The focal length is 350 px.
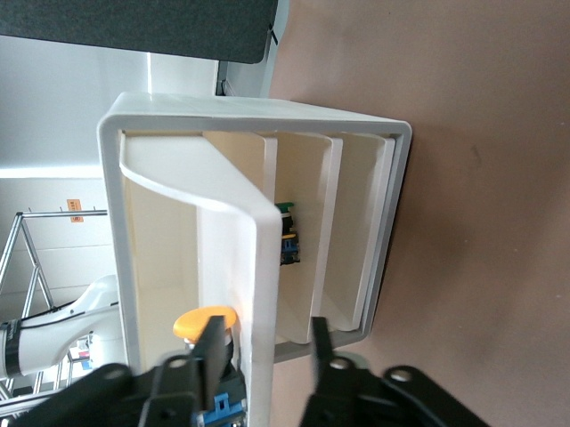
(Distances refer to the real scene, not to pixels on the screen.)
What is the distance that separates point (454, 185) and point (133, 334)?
1.058 feet

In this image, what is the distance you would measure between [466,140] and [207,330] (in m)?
0.275

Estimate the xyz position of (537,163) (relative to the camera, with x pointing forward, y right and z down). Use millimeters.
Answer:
(250, 182, -40)

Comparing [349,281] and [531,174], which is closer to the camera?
[531,174]

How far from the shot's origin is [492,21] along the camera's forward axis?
275mm

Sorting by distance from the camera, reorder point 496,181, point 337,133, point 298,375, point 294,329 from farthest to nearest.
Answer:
point 298,375 > point 294,329 > point 337,133 > point 496,181

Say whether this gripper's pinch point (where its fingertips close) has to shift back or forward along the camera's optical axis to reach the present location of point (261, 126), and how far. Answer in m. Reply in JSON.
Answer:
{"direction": "forward", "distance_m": 0.126}

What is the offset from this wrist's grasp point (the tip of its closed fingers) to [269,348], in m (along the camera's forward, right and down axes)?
(0.005, 0.001, 0.002)

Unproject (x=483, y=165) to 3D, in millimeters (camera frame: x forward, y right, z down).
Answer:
(290, 165, -44)

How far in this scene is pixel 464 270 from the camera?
31.2cm

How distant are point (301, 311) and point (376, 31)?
349 mm

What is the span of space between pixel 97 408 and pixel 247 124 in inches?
9.07

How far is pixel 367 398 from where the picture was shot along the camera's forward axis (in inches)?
4.20

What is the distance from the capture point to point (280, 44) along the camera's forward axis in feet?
2.202

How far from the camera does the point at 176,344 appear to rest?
0.371 metres

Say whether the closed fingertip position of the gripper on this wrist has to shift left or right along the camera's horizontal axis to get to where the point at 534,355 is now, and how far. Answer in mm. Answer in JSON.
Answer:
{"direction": "right", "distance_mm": 197}

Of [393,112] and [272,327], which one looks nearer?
[272,327]

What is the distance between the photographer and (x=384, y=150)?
1.188ft

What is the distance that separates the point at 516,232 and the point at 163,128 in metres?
0.283

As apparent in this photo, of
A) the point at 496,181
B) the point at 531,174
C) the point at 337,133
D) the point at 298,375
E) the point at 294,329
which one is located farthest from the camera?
the point at 298,375

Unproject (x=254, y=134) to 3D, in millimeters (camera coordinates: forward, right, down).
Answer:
(307, -30, -73)

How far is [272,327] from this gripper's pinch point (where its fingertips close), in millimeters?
10

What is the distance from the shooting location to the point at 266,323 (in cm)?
16.7

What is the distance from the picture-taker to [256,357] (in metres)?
0.168

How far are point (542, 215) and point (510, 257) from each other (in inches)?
1.62

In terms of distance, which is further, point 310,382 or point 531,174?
point 310,382

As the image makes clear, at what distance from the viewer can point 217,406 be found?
6.68 inches
